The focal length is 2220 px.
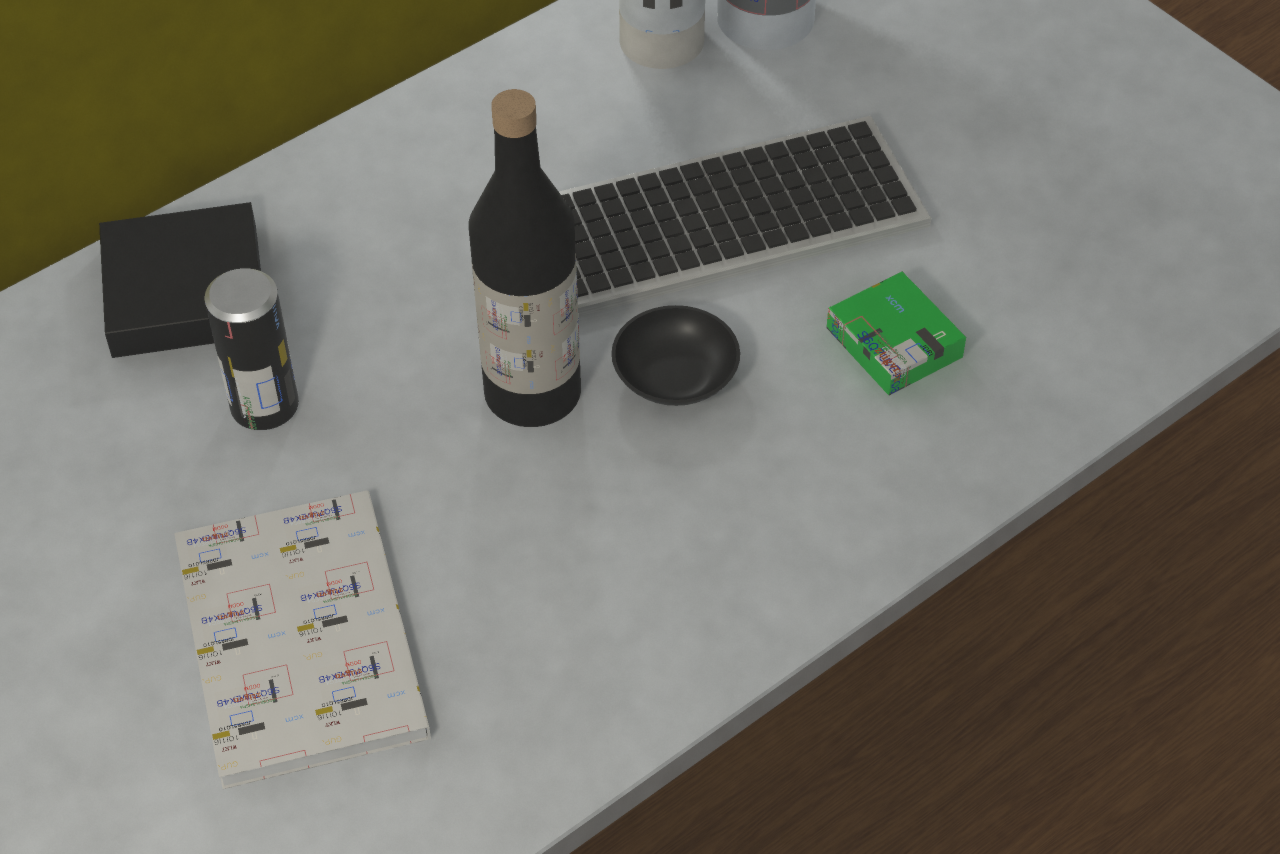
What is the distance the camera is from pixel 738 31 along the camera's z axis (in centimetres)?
197.7

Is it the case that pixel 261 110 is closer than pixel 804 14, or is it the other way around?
pixel 804 14

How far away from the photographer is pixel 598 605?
160.9 centimetres

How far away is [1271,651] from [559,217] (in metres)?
1.282

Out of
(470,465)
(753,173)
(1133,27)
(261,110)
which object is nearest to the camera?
(470,465)

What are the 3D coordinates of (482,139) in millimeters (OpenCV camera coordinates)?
(-136, -248, 1913)

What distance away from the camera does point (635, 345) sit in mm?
1751

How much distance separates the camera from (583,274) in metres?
1.794

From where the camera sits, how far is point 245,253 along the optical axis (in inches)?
70.40

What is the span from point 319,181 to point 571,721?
0.577m

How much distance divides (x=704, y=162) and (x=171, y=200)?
0.653 metres

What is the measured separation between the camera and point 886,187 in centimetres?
185.0

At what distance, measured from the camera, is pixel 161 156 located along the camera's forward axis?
7.236ft

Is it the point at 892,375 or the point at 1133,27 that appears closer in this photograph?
the point at 892,375

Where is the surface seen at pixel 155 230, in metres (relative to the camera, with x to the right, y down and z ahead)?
(-0.393, -0.160, 1.805)

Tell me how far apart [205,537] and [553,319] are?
0.987 feet

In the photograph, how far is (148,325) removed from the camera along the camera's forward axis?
1.740 meters
